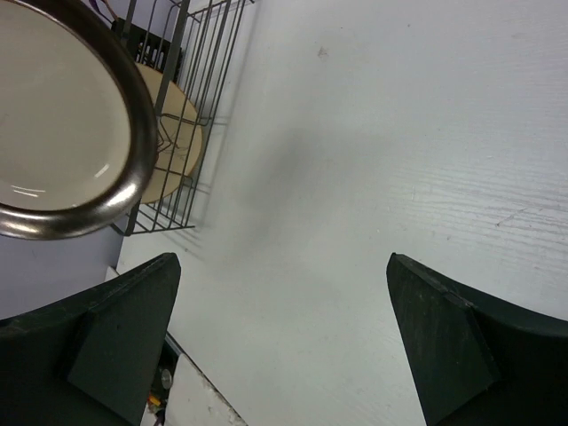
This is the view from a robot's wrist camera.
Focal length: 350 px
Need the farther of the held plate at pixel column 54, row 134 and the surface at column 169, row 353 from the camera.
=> the surface at column 169, row 353
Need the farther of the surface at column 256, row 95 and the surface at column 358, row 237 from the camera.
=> the surface at column 256, row 95
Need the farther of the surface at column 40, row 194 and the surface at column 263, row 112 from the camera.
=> the surface at column 263, row 112
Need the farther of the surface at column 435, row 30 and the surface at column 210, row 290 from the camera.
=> the surface at column 210, row 290
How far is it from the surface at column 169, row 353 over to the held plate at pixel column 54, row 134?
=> approx. 0.389 m
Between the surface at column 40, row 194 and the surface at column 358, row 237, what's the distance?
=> approx. 0.283 m
